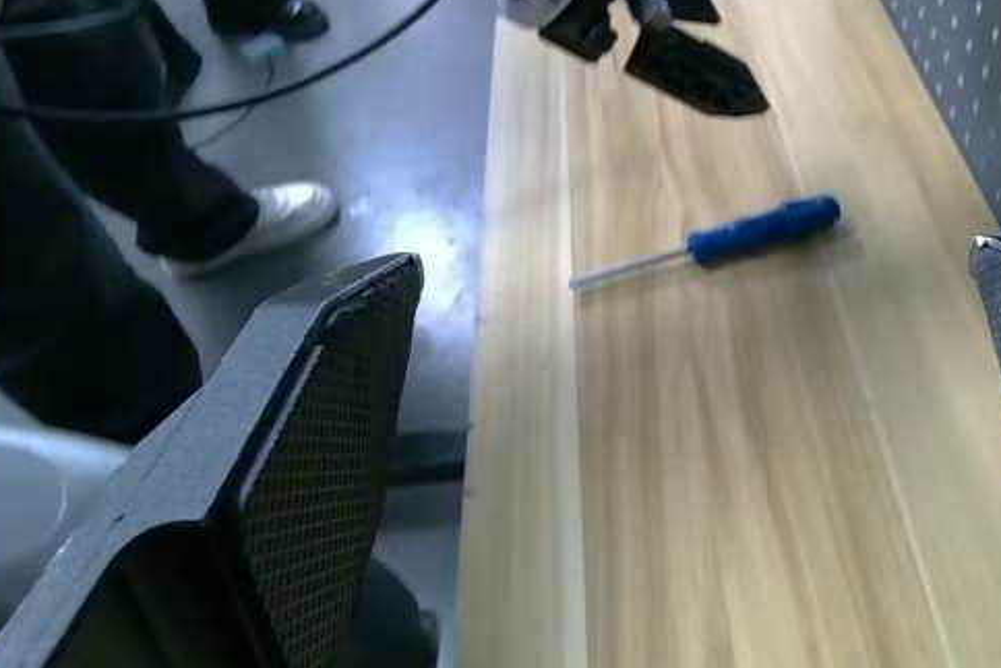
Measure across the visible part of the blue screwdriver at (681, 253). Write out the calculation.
Physical size ≈ 14.7 cm
Edges: (571, 286), (837, 208)
Size in the image = √((837 − 571)² + (286 − 208)²) = 277 px
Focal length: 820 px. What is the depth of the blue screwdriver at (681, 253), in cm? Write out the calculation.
Distance = focal length × physical size ÷ size in the image = 820 × 14.7 ÷ 277 = 43.5 cm
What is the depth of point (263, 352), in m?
0.071
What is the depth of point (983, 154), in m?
0.445
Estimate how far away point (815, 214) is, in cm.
43.2
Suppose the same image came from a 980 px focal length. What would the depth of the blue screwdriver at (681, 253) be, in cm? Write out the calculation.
Distance = focal length × physical size ÷ size in the image = 980 × 14.7 ÷ 277 = 52.0 cm
